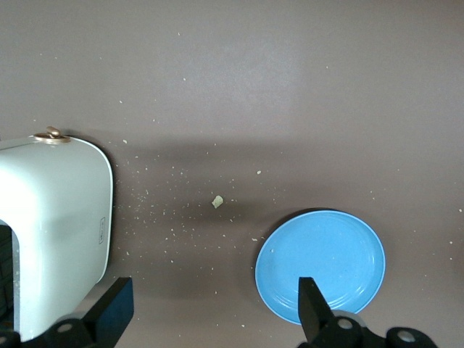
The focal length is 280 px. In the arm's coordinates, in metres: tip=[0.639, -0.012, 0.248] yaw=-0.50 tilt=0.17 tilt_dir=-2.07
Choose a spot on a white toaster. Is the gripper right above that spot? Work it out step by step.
White toaster: pixel (54, 233)
Where the gripper would land: (227, 174)
Error right in the image ≈ -0.167 m
Error up in the image ≈ -0.018 m
Image right, in the arm's axes = (cos(yaw), sin(yaw)) = (cos(-0.50), sin(-0.50)) = (0.878, -0.479)
Image up, in the arm's axes = (-sin(yaw), cos(yaw)) = (0.479, 0.878)
Move = error right · image right + error up · image up = -0.167 · (0.878, -0.479) + (-0.018) · (0.479, 0.878) = (-0.155, 0.064) m
New position = tip + move = (0.639, -0.012) + (-0.155, 0.064) = (0.484, 0.052) m
Distance to move = √((-0.155)² + 0.064²) = 0.168 m
Lined up (within 0.02 m)? 0.168 ≥ 0.02, so no
